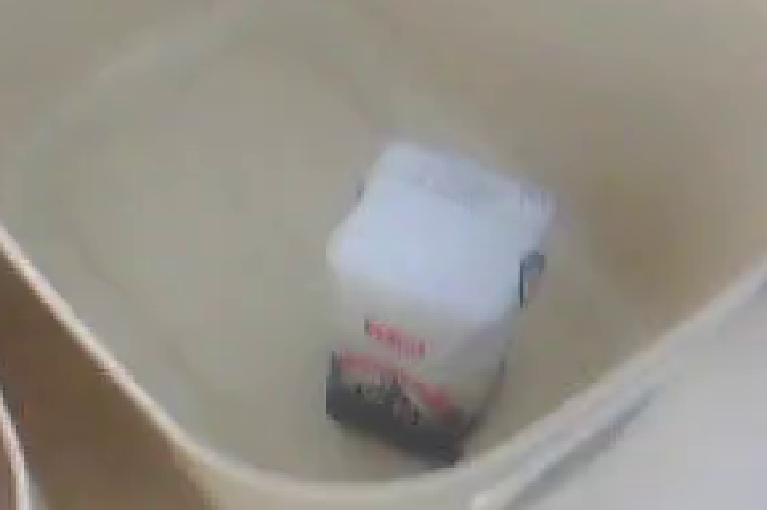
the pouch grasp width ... 51 millimetres
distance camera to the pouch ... 325 millimetres
